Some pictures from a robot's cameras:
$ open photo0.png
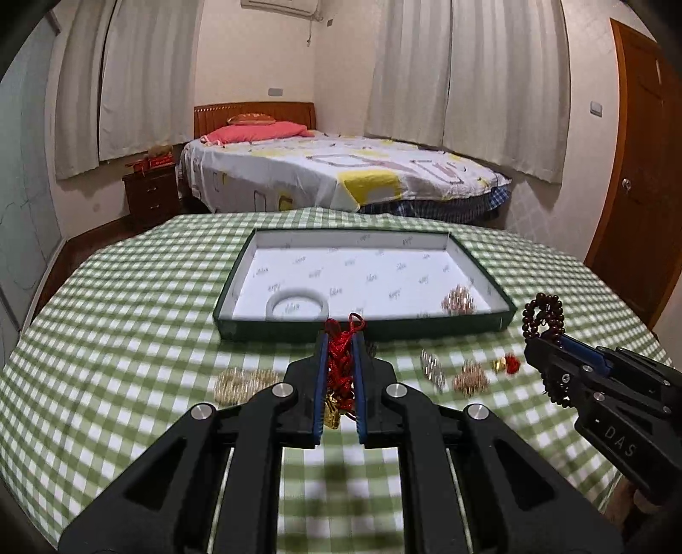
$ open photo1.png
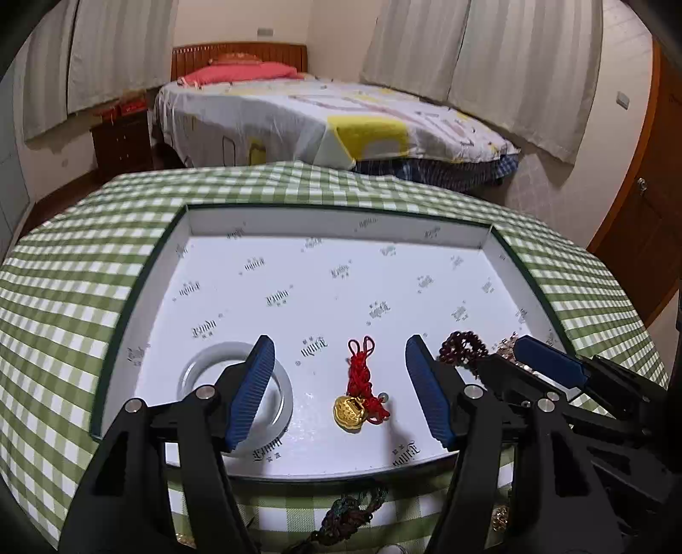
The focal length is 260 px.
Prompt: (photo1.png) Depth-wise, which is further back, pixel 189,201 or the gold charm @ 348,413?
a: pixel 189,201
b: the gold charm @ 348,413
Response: a

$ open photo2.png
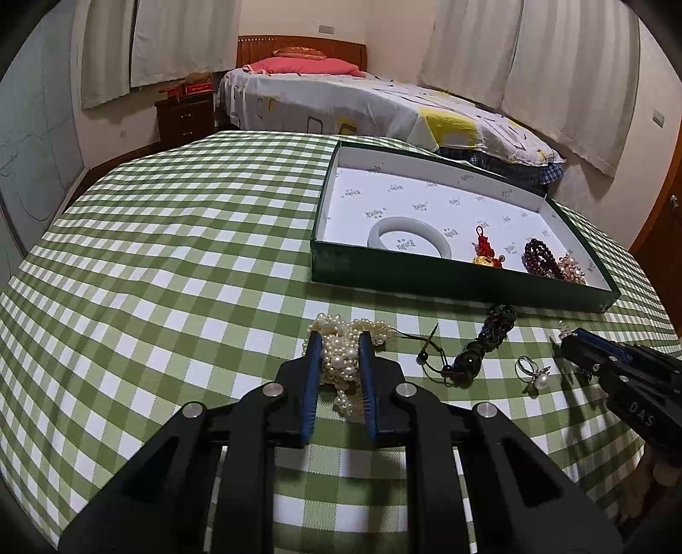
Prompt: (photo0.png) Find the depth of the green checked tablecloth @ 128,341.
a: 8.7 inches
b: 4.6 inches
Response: a

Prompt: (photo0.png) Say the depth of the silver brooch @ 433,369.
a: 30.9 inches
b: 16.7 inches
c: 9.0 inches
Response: c

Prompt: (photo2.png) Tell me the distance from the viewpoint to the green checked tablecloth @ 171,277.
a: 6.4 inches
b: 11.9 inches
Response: a

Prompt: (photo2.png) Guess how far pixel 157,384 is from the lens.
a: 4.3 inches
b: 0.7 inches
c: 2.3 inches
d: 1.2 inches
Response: a

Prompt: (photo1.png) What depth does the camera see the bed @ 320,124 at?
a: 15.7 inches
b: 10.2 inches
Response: a

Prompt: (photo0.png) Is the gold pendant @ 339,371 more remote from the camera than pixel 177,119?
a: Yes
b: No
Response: b

